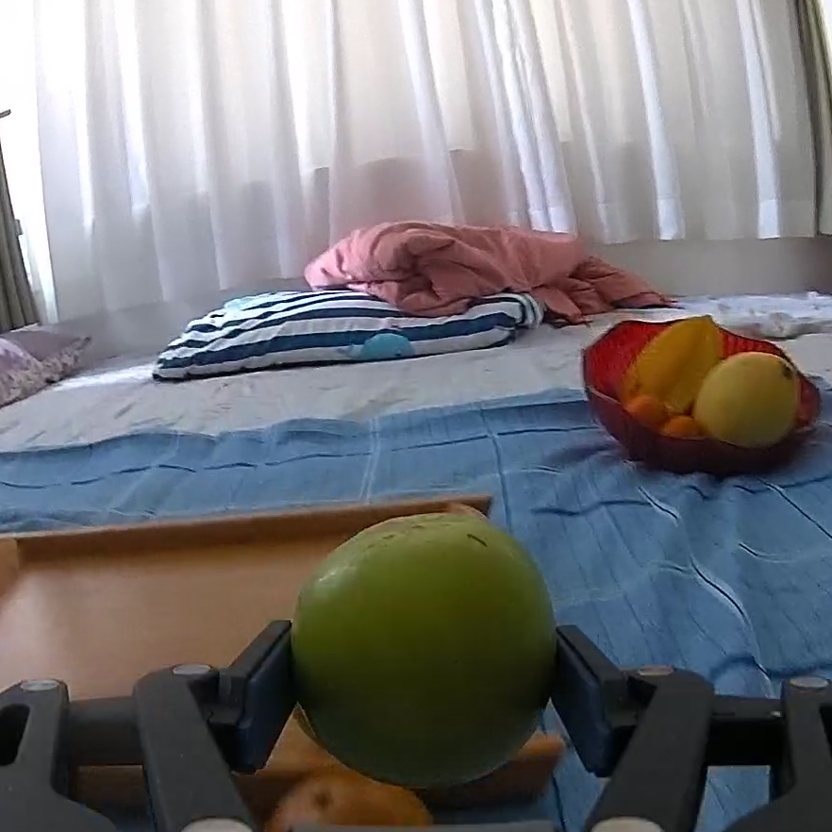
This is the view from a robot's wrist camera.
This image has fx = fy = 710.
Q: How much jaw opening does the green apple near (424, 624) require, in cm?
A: roughly 4.6 cm
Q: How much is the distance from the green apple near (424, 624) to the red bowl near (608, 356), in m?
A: roughly 0.555 m
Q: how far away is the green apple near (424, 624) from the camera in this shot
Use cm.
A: roughly 11.3 cm
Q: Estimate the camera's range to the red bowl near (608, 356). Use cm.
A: roughly 62.6 cm
